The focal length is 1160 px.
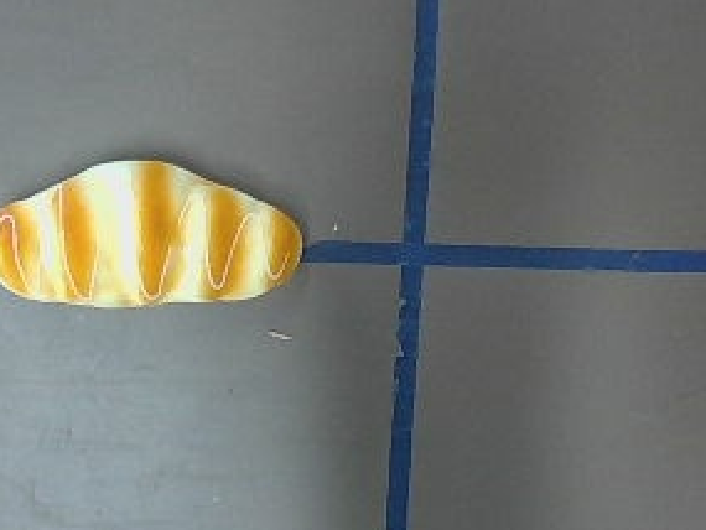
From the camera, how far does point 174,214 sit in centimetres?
46.7

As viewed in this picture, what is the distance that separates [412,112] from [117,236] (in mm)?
135

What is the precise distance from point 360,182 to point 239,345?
0.09m

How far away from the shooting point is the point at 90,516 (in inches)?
19.99

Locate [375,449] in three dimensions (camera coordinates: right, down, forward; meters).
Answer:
(0.010, 0.082, 0.515)

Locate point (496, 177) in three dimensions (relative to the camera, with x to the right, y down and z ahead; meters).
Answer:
(0.061, -0.037, 0.504)

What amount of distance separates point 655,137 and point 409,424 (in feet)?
0.54

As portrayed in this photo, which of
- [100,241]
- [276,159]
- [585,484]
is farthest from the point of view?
[585,484]

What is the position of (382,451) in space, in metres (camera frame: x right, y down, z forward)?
(0.013, 0.084, 0.516)

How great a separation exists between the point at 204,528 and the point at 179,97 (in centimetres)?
19.0

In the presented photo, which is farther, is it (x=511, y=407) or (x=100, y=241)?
(x=511, y=407)

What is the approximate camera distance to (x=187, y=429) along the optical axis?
50.6cm

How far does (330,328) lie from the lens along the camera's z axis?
0.51 meters

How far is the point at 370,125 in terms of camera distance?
1.627 ft

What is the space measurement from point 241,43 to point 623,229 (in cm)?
18.2

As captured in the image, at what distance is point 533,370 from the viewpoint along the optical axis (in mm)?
517

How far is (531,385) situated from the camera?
0.52m

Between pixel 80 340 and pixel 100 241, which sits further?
pixel 80 340

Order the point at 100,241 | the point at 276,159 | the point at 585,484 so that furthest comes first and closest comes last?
the point at 585,484
the point at 276,159
the point at 100,241

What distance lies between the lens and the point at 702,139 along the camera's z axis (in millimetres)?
509

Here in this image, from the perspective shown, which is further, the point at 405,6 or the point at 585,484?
the point at 585,484

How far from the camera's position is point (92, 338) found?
0.50 meters

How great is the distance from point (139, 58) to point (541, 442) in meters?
0.24
